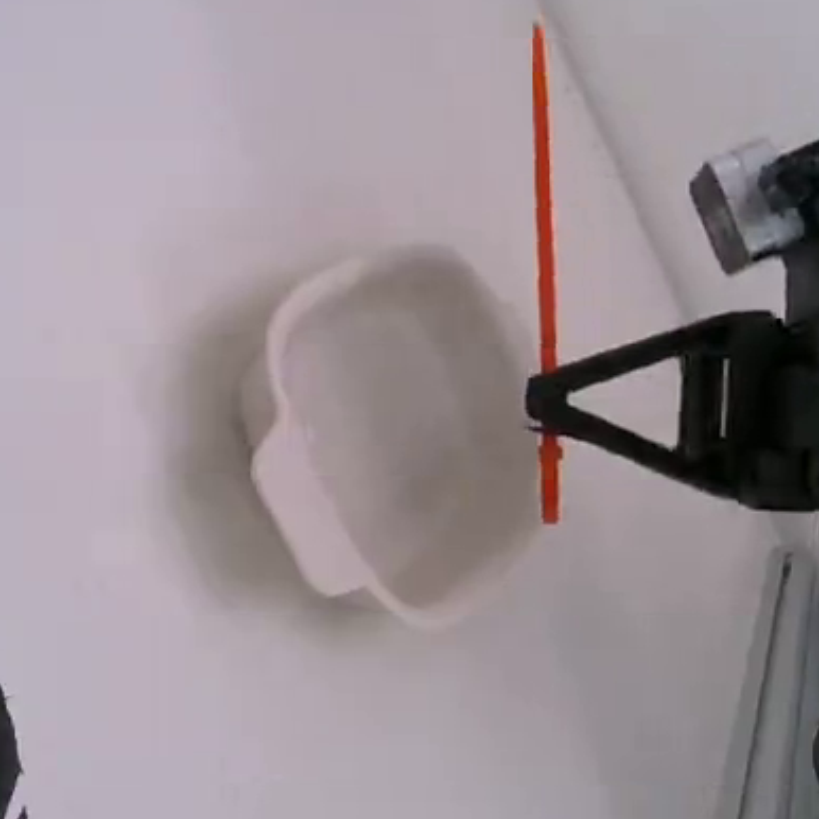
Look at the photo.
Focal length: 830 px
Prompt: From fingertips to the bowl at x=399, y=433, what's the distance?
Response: 30.7 centimetres.

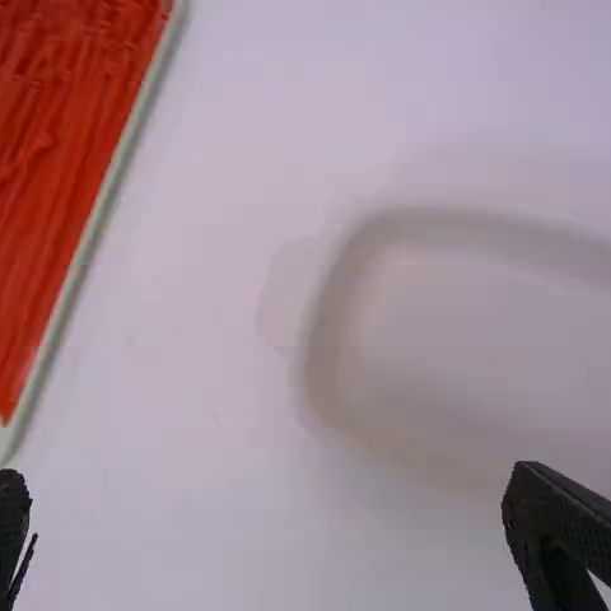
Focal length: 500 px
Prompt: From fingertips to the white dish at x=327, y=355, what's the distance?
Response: 19.9 centimetres.

